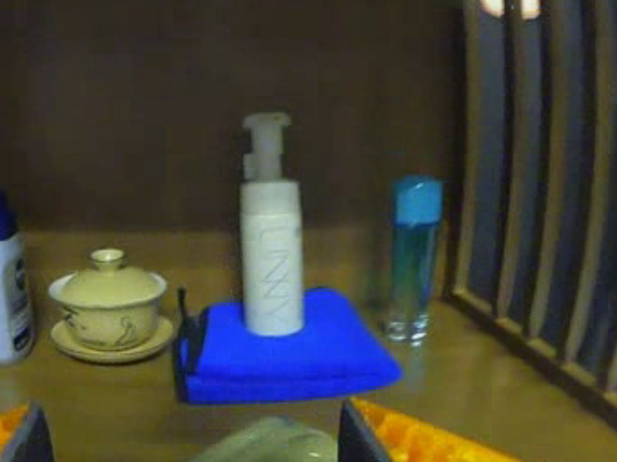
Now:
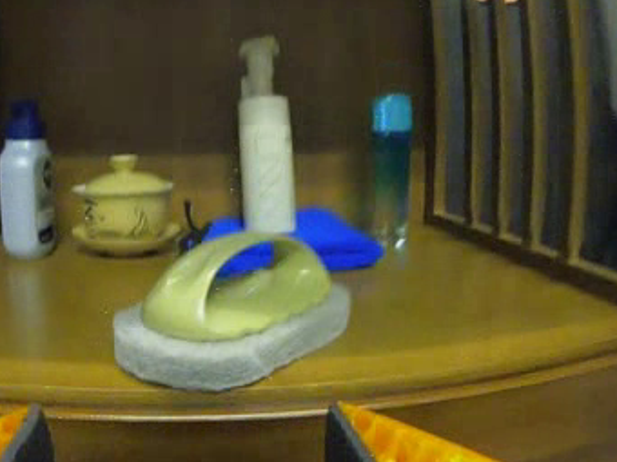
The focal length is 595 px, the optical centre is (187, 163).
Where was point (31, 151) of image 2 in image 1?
[0, 253]
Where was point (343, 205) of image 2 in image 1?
[355, 284]
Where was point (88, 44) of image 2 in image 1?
[67, 104]
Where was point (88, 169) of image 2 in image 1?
[68, 253]
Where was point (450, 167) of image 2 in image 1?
[476, 247]
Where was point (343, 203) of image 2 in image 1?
[355, 282]
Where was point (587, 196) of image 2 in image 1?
out of view
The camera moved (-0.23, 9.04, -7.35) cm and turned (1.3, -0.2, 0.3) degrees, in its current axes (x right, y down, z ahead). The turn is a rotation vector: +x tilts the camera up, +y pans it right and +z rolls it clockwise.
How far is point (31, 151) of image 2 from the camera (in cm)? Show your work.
Same point in image 1: (0, 253)
Lens distortion: too large to triangulate
Depth by eye ≈ 45.5 cm
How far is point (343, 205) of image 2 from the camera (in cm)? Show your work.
Same point in image 1: (355, 284)
Lens distortion: too large to triangulate
Depth by eye ≈ 59.4 cm
